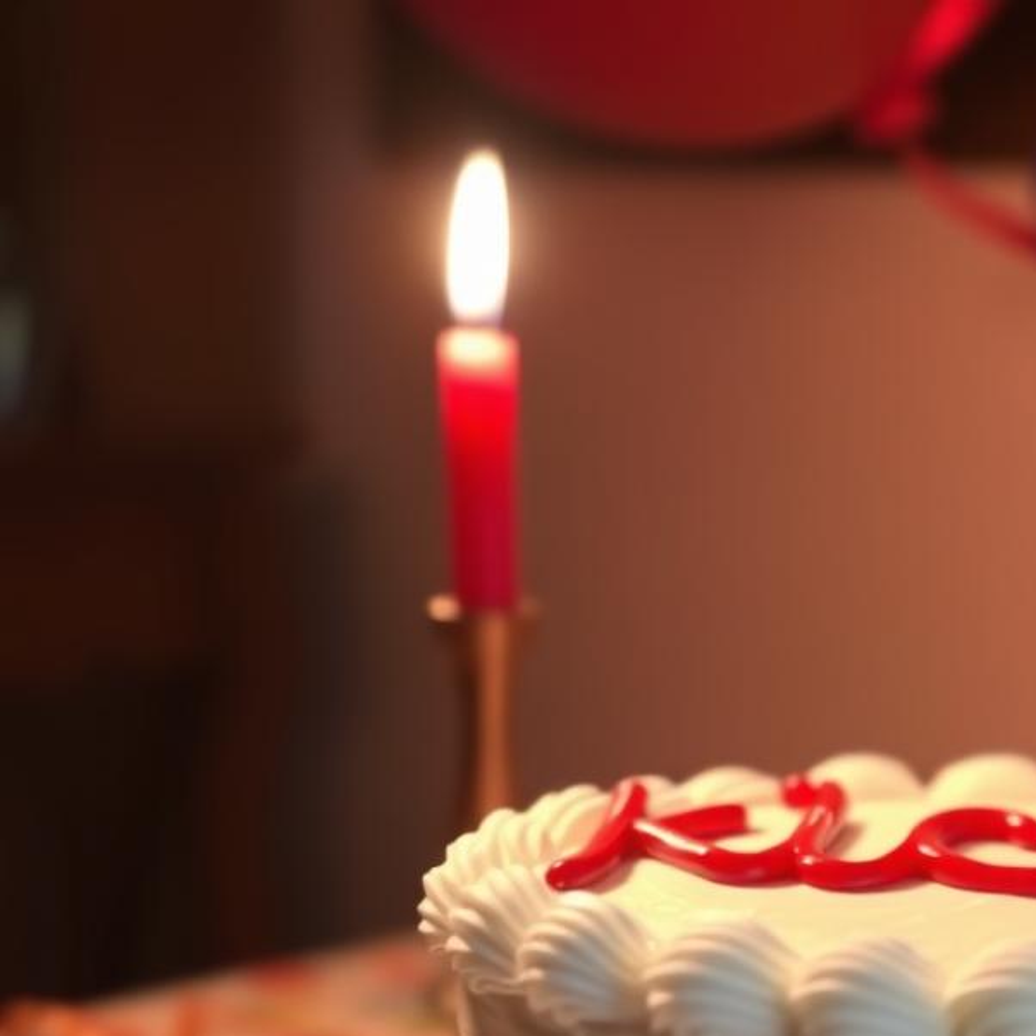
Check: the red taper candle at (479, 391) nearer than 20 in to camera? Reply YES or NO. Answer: NO
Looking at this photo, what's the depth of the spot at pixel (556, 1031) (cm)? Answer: 80.3 cm
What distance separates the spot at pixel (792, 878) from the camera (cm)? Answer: 84.4 cm
